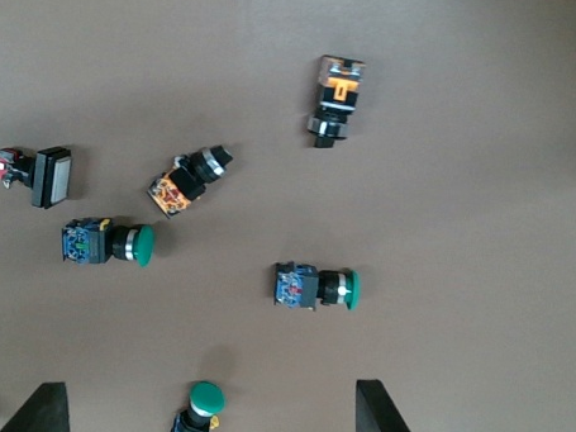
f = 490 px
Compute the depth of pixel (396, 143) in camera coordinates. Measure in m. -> ~0.453 meters
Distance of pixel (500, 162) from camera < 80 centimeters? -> yes
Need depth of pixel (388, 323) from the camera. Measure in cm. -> ~51.3 centimeters
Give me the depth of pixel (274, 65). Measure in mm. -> ~421 millimeters
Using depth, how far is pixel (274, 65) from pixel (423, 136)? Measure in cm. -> ~14.9 centimeters
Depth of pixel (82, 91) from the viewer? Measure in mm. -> ~414 millimeters
